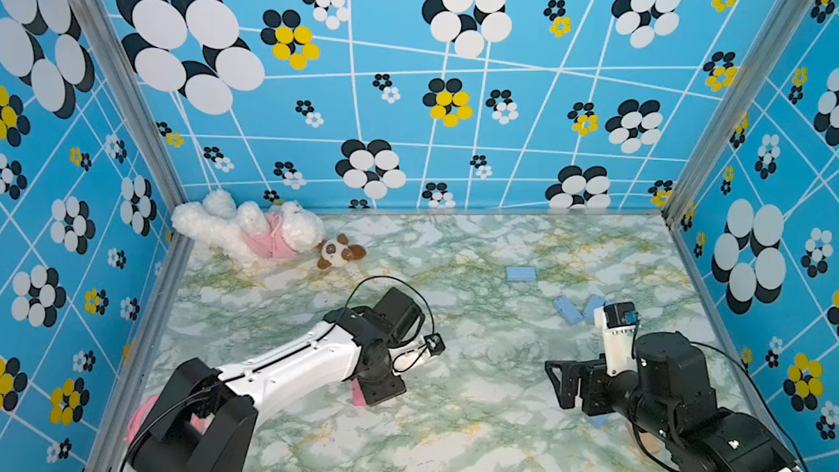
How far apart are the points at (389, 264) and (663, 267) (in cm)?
59.7
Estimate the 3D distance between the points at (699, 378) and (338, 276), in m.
0.729
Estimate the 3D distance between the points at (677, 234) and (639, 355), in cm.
81.2
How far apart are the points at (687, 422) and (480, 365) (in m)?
0.456
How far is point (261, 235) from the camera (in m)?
1.039
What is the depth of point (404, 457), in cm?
87.0
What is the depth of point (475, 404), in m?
0.922
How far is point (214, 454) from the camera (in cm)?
45.0
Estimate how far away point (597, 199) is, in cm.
124.2
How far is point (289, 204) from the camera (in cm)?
108.7
